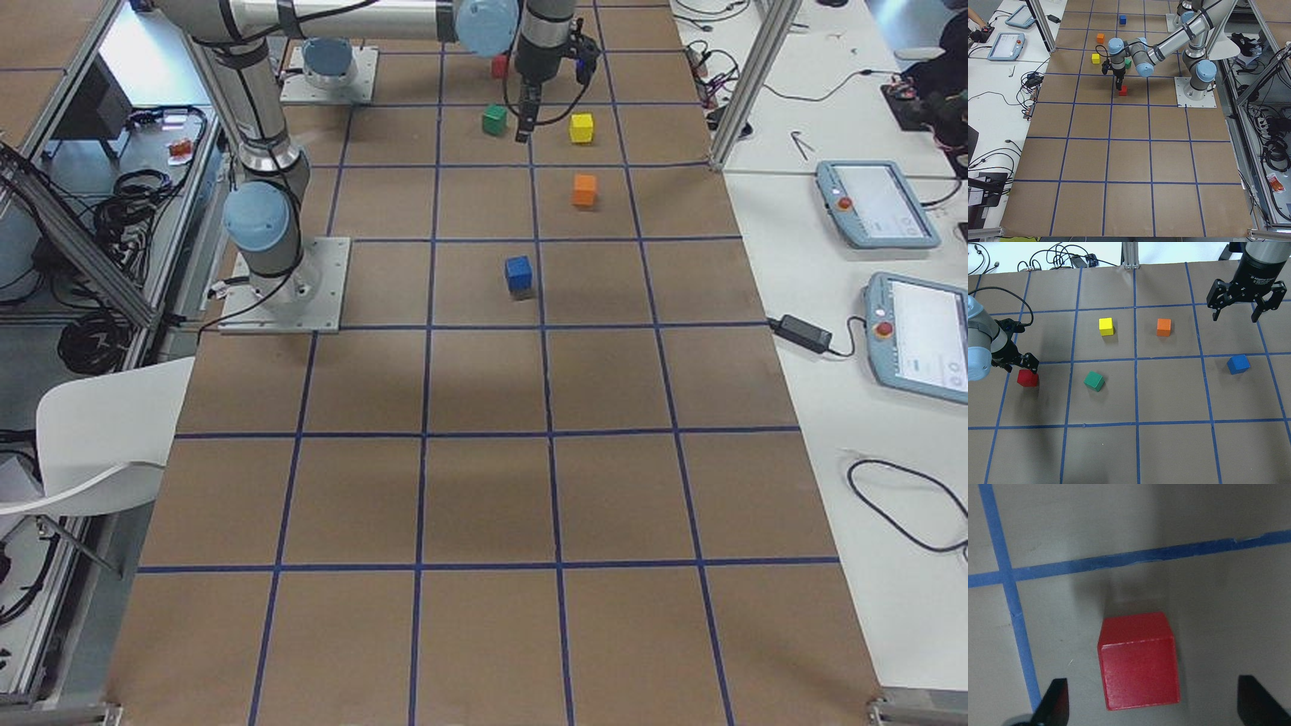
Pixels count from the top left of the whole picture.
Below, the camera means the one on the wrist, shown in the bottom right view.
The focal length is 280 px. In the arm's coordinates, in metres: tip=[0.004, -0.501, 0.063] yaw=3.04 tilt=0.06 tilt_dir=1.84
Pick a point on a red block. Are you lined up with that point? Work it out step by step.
Red block: pixel (1140, 663)
Spot straight below the gripper: (1148, 667)
Gap right in the picture ≈ -0.005 m
Gap up in the picture ≈ 0.003 m
Picture right, in the arm's axes = (cos(yaw), sin(yaw)) = (cos(3.04), sin(3.04)) = (-0.995, 0.101)
Picture up, in the arm's axes = (-sin(yaw), cos(yaw)) = (-0.101, -0.995)
Move = gap right · picture right + gap up · picture up = -0.005 · (-0.995, 0.101) + 0.003 · (-0.101, -0.995) = (0.005, -0.003) m
New position = tip + move = (0.004, -0.501) + (0.005, -0.003) = (0.009, -0.504) m
Distance to move = √(0.005² + (-0.003)²) = 0.006 m
Lined up (within 0.02 m)? 0.006 < 0.02, so yes
